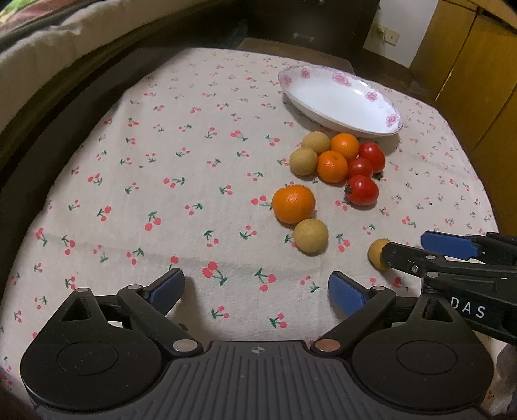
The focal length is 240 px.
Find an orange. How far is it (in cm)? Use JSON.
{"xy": [293, 203], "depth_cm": 18.6}
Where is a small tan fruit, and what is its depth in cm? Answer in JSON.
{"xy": [311, 232], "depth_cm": 18.1}
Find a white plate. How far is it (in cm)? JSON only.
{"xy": [338, 99], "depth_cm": 33.4}
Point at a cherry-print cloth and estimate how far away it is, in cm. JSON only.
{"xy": [173, 181], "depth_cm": 21.1}
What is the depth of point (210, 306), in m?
0.161
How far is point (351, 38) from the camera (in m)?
0.823
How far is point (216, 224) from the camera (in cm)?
19.6
